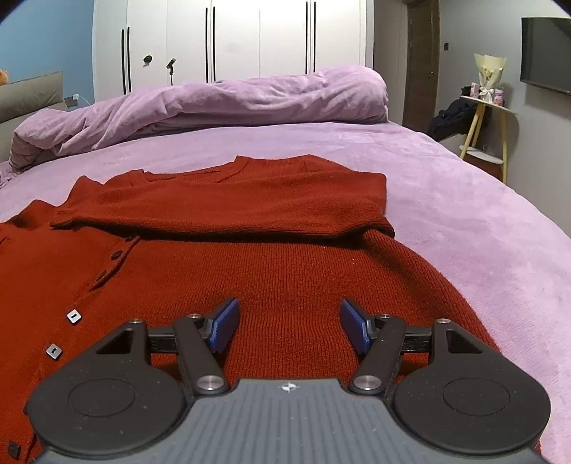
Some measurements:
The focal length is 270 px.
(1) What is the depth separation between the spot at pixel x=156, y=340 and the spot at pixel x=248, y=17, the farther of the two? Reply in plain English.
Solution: Along the optical axis, the spot at pixel x=248, y=17 is offset behind the spot at pixel x=156, y=340 by 143.1 centimetres.
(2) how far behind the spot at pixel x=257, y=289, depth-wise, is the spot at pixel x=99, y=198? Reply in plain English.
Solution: The camera's distance to the spot at pixel x=99, y=198 is greater than its distance to the spot at pixel x=257, y=289 by 12.4 centimetres.
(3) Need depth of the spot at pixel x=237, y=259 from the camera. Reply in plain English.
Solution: The depth of the spot at pixel x=237, y=259 is 18.5 centimetres.
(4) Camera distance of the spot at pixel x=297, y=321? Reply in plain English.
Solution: From the viewpoint of this photo, the spot at pixel x=297, y=321 is 13.8 centimetres away.
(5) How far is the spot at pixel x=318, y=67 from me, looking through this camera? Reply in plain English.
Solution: Looking through the camera, the spot at pixel x=318, y=67 is about 176.7 centimetres away.
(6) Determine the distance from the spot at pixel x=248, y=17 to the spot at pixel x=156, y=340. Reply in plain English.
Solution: The Euclidean distance from the spot at pixel x=248, y=17 to the spot at pixel x=156, y=340 measures 231.8 centimetres.
